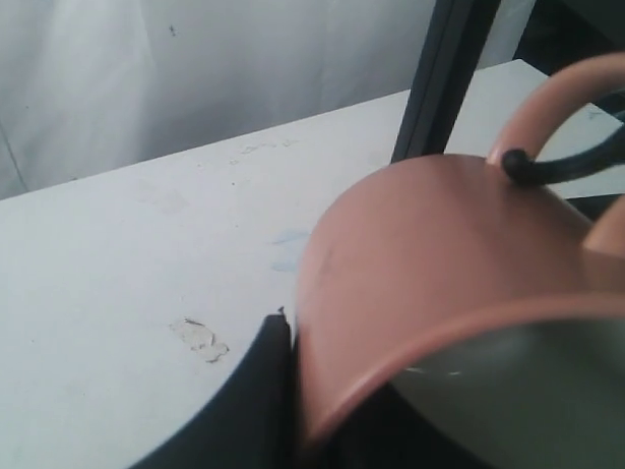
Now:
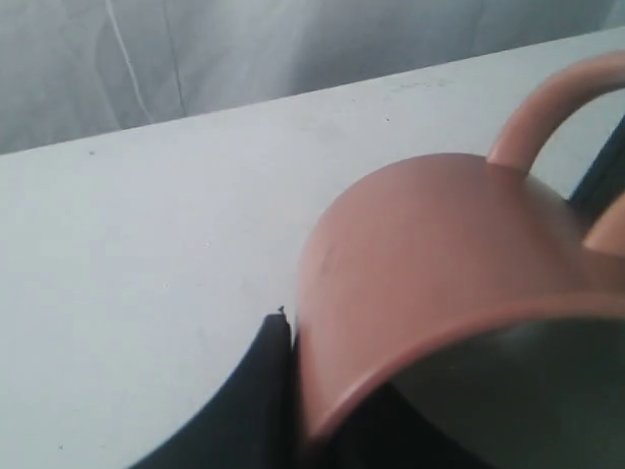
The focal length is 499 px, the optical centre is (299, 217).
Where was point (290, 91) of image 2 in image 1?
[140, 155]
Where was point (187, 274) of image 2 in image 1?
[6, 375]
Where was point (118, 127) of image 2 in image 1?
out of view
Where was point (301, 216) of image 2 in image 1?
[140, 293]
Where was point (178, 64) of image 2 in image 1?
[6, 138]
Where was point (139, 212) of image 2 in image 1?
out of view
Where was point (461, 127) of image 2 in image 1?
[304, 186]
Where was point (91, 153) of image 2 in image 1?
out of view
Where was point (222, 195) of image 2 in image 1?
[52, 279]
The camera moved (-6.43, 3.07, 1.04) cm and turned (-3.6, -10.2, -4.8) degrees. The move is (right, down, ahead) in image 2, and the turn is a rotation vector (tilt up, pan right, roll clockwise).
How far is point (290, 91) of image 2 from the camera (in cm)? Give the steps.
Same point in image 1: (140, 155)
Lens distortion: small
Corrected for the turn = (140, 155) rotated by (3.6, 10.2, 4.8) degrees = (239, 117)
Shift in x = 239 - 290 = -51 px
Pixels from centre = 239 - 299 = -60 px
Depth = (focal length * move right - pixels from centre * move ahead) / shift = (499 * (-6.43) - (-60) * 1.04) / (-51) = (-3208.57 - (-62.4)) / (-51) = -3146.17 / (-51) = 61.7 cm
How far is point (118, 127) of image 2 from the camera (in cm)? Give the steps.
Same point in image 1: out of view, so can't triangulate
Depth ~ 57.2 cm
